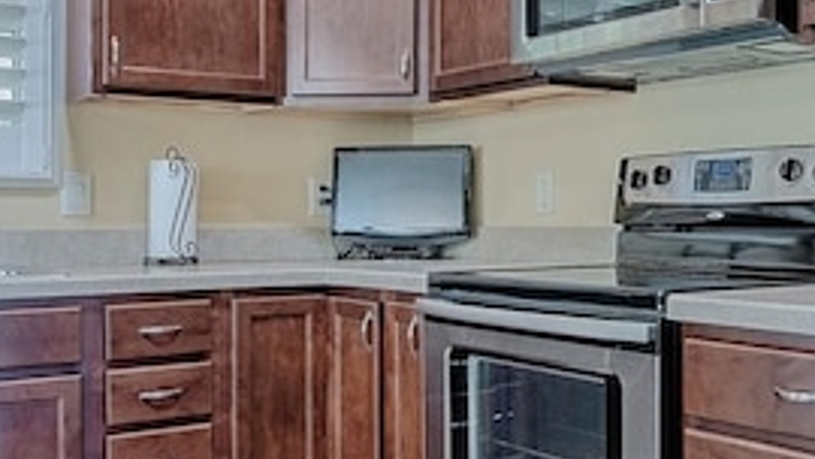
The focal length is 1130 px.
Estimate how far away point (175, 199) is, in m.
3.223
